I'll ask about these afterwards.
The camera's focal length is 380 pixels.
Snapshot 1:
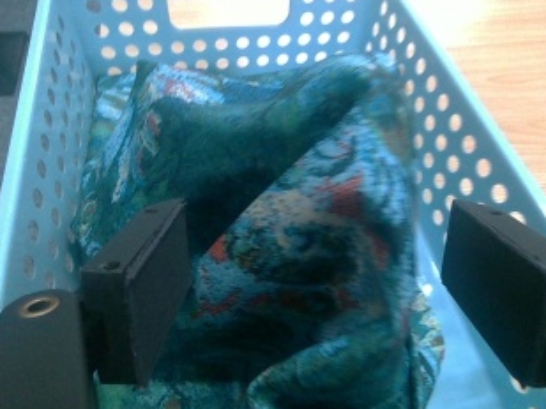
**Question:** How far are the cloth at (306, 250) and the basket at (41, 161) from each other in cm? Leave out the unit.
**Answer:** 13.1

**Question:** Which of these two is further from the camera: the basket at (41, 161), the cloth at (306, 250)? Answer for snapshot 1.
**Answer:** basket

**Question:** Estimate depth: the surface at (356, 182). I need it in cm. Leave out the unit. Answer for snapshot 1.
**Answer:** 8.5

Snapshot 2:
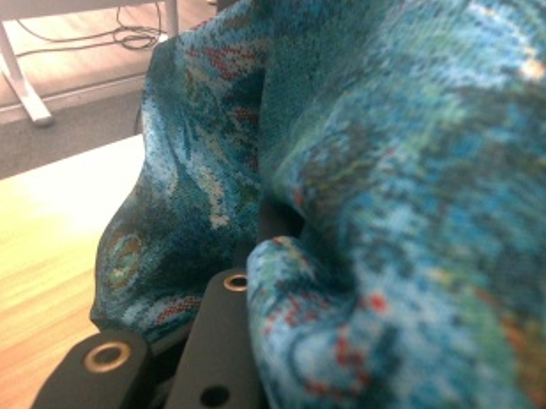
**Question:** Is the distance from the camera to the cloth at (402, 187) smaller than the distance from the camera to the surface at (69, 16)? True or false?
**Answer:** true

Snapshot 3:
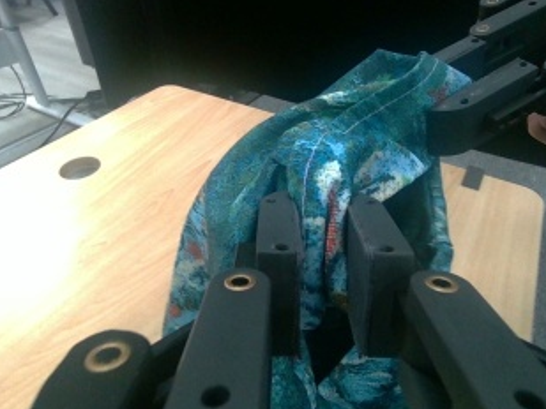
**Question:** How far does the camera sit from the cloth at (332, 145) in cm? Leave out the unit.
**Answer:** 10.4

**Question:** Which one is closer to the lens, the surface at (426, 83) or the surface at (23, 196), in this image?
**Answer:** surface at (426, 83)

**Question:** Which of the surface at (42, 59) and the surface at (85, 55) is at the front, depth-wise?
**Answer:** surface at (85, 55)

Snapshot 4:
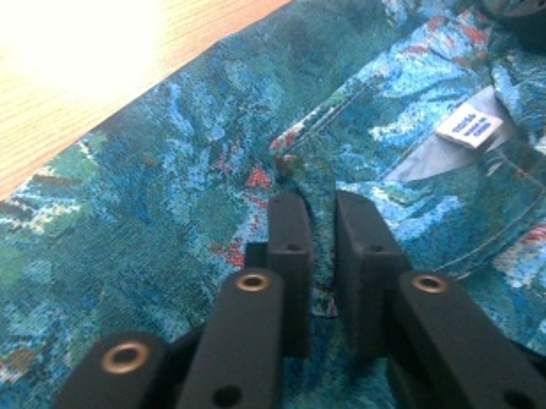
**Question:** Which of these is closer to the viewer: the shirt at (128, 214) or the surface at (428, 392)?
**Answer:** surface at (428, 392)

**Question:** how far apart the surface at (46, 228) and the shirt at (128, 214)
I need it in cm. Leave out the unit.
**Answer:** 1.9

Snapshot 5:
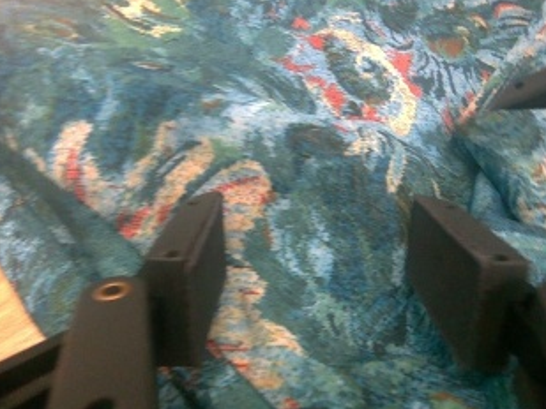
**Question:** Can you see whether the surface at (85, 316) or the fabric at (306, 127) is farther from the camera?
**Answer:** fabric at (306, 127)

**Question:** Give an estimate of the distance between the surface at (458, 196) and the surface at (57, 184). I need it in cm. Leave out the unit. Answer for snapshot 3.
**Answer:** 47.4

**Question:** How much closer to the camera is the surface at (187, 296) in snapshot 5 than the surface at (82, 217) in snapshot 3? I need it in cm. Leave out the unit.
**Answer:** 35.0

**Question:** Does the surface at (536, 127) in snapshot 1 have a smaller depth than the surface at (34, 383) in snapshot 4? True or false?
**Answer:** false

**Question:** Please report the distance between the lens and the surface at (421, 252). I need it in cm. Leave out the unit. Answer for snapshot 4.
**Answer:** 9.2

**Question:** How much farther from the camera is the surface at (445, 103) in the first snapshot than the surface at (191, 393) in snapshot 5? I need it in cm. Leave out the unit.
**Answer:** 12.3

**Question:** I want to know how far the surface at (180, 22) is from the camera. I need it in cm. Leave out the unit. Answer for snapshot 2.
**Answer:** 226.4

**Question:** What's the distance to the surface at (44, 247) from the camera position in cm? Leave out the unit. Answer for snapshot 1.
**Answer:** 15.6

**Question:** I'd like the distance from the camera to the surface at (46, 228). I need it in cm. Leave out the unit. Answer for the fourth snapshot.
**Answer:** 9.5

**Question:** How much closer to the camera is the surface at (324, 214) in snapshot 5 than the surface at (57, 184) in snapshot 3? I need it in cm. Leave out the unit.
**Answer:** 34.9

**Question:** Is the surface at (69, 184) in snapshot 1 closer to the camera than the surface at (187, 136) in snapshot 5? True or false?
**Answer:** false

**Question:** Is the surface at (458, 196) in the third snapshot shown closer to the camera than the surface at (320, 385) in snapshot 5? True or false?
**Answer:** false

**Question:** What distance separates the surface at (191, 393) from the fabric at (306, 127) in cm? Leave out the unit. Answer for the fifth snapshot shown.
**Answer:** 7.8

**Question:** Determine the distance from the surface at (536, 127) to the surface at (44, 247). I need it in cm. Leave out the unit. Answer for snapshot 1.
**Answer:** 34.3

